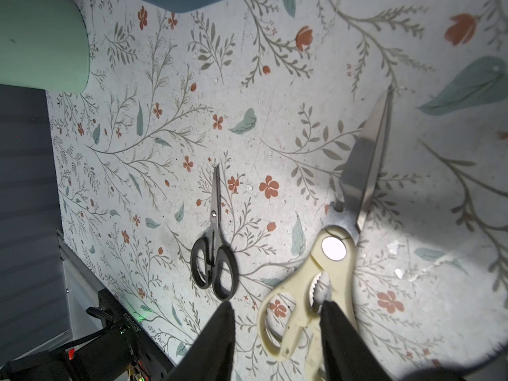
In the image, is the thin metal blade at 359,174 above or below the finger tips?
The thin metal blade at 359,174 appears above the finger tips in the image.
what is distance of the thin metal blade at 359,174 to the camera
0.123 m.
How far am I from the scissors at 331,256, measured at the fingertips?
0.053 m away.
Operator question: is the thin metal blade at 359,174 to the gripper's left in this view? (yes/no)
no
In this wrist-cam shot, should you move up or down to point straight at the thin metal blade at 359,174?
I'd say up.
